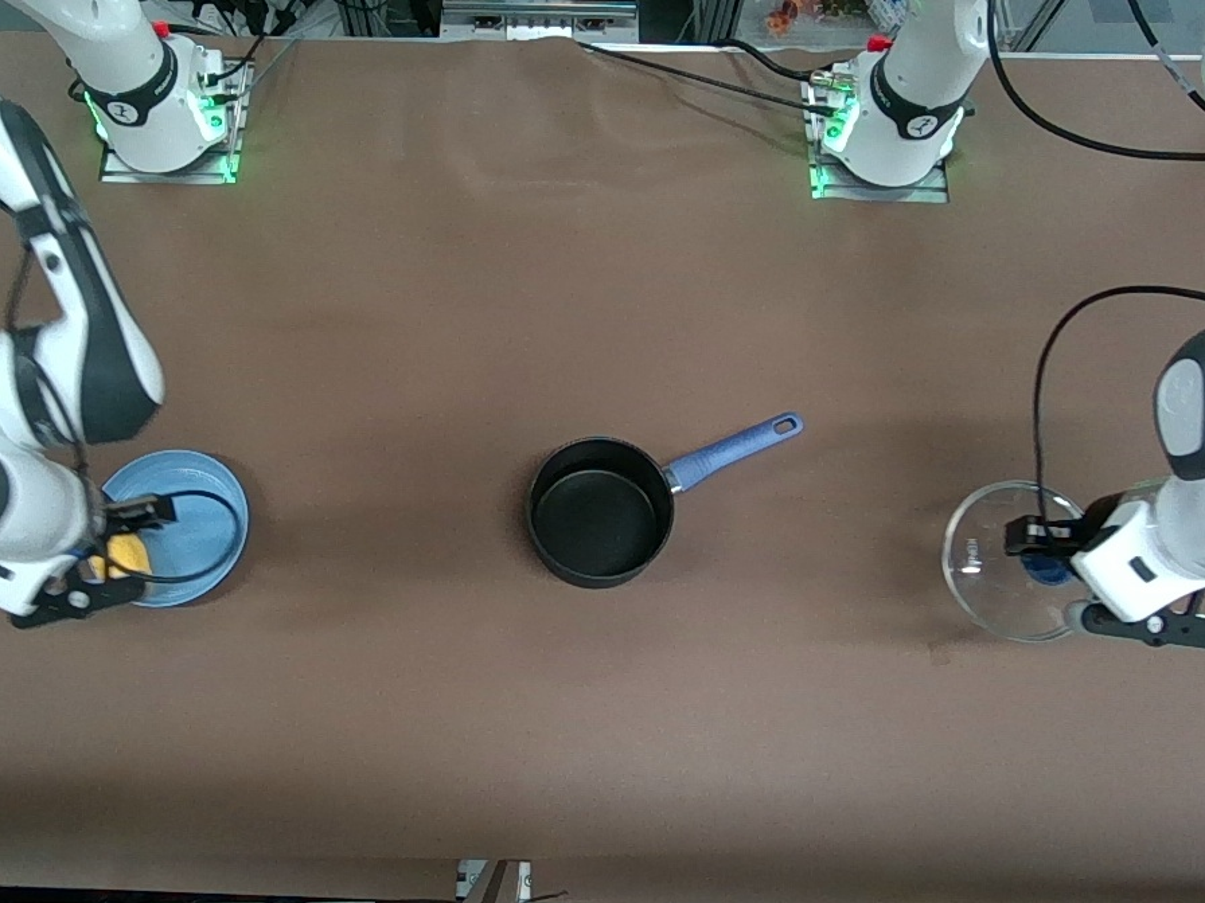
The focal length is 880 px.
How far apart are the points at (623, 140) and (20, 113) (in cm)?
83.5
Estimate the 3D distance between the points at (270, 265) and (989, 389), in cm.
97.8
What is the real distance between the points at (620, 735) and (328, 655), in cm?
35.5
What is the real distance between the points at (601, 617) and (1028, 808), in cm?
52.0
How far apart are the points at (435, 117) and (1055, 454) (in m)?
0.959
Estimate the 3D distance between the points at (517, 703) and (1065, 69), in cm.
124.1
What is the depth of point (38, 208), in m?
0.643
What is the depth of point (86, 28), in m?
1.032
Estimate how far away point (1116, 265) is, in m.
1.219
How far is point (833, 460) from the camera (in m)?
1.119
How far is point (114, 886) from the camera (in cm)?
95.6
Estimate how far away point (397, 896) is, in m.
0.958
